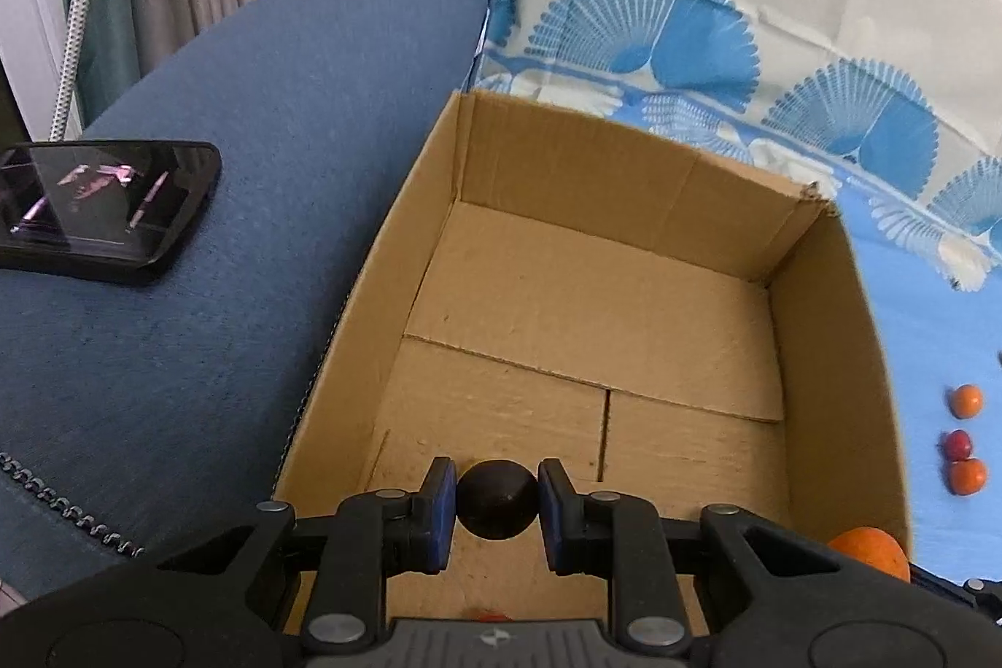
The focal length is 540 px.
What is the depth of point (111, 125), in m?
0.227
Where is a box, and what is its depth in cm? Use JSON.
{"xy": [634, 308], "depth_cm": 37.8}
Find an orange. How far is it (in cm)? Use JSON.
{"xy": [865, 545], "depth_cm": 14.1}
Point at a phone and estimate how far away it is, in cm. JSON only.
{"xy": [111, 212], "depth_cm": 17.9}
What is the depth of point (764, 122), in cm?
56.1
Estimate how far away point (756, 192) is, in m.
0.341
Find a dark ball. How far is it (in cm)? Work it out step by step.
Position in the image: (496, 491)
Edges: (497, 459), (497, 540)
Apparent size = 540 - 459 = 81 px
True size ≈ 2.2 cm
Depth = focal length * true size / apparent size = 540 * 2.2 / 81 = 14.7 cm
